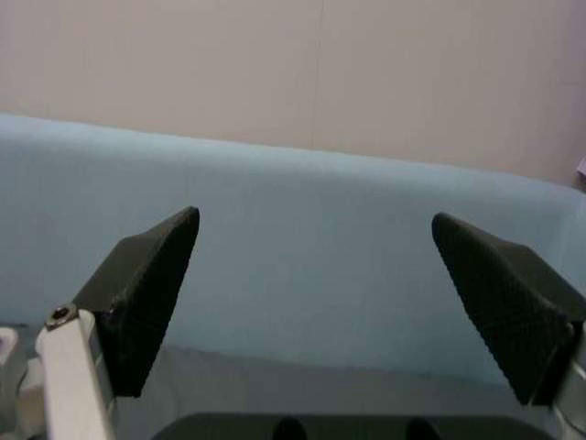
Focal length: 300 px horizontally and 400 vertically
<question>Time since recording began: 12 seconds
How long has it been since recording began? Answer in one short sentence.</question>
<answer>It has been 12 seconds since recording began.</answer>
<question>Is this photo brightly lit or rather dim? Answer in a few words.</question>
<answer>Rather dim</answer>
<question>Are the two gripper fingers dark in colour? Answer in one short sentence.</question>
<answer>Yes, both gripper fingers are dark.</answer>
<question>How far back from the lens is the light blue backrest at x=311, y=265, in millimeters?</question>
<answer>370 mm</answer>
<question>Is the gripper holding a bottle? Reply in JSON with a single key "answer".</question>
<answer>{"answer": "no"}</answer>
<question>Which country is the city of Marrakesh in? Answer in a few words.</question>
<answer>Morocco</answer>
